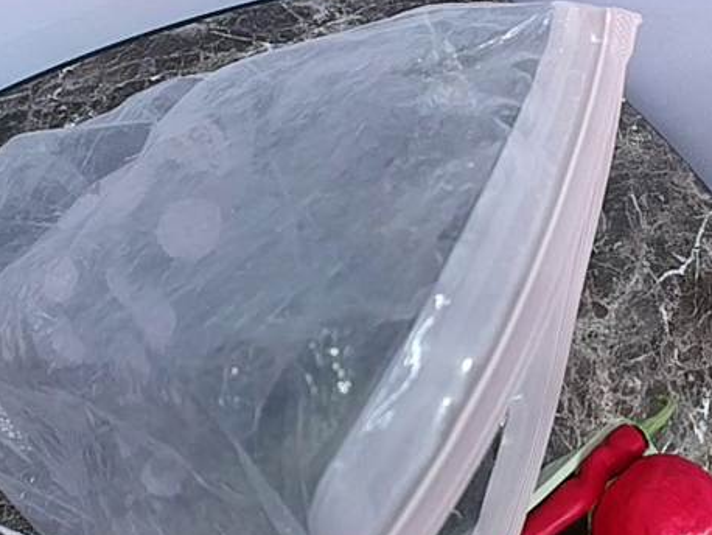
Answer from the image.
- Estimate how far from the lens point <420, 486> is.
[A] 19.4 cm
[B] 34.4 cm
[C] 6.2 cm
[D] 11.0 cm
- C
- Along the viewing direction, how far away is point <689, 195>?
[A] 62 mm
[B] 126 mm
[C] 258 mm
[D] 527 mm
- D
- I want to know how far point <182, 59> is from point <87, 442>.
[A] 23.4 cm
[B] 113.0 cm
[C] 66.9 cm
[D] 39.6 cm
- D
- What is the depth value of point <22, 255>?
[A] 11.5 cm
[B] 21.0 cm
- B
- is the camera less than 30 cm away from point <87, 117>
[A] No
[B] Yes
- A
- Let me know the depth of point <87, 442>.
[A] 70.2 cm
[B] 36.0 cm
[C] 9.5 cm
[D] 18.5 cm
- D
